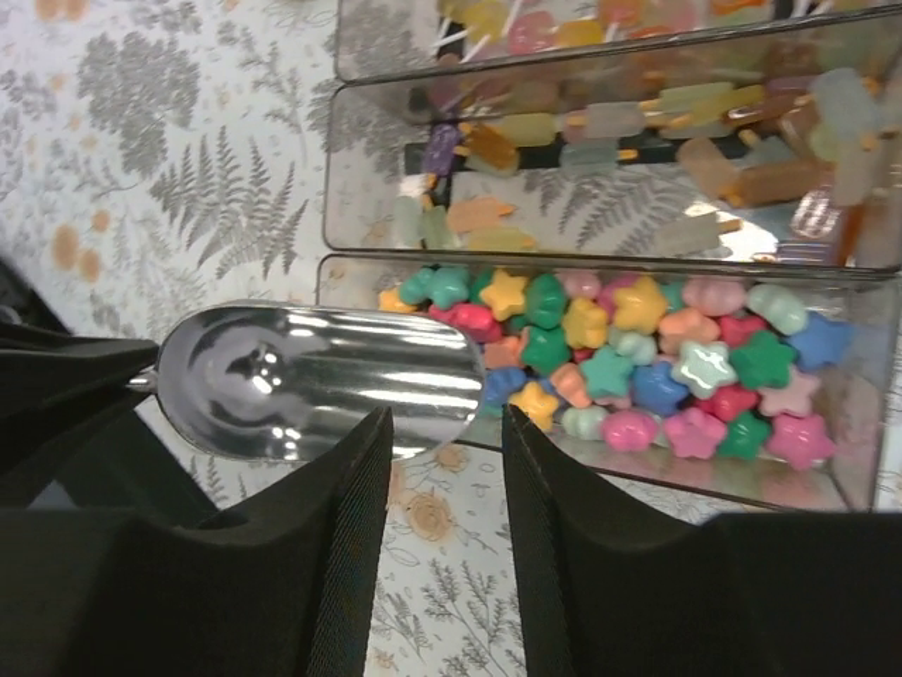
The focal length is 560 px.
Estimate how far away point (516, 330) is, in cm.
27.1
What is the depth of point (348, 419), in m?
0.19
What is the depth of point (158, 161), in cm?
41.4
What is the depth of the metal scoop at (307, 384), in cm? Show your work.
Actual span ≈ 11.5 cm
Opposite edges: (146, 372), (479, 398)
Span in pixels = √((479 − 146)² + (398 − 372)²) = 334 px
Distance from the camera = focal length × actual span / span in pixels = 560 × 11.5 / 334 = 19.3 cm
